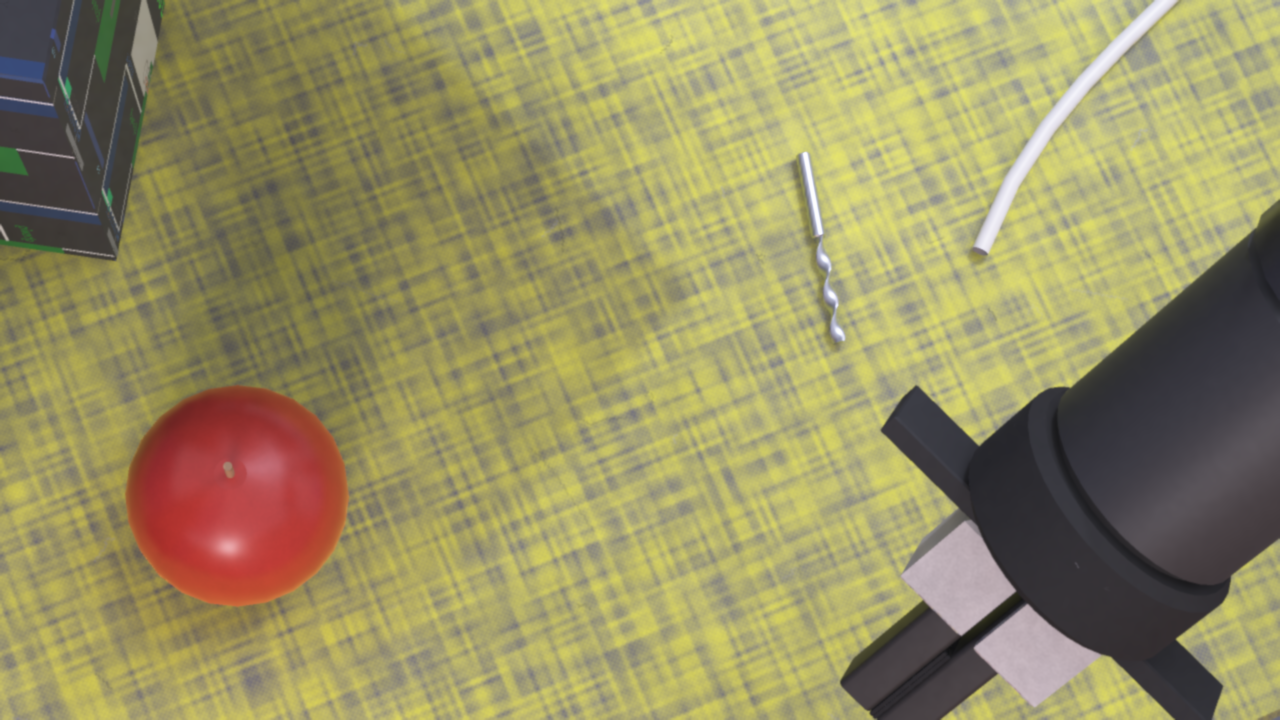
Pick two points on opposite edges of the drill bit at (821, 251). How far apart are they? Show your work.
True size ~ 6.4 cm
Endpoints: (802, 152), (839, 342)
Size in the image = sqrt((839 - 802)**2 + (342 - 152)**2) = 194 px
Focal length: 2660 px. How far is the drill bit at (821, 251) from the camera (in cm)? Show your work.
Depth = focal length * true size / size in the image = 2660 * 6.4 / 194 = 87.8 cm
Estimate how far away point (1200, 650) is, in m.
0.83
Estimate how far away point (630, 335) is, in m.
0.85
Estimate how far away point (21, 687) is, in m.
0.81
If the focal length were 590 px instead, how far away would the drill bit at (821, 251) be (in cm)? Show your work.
Depth = focal length * true size / size in the image = 590 * 6.4 / 194 = 19.5 cm
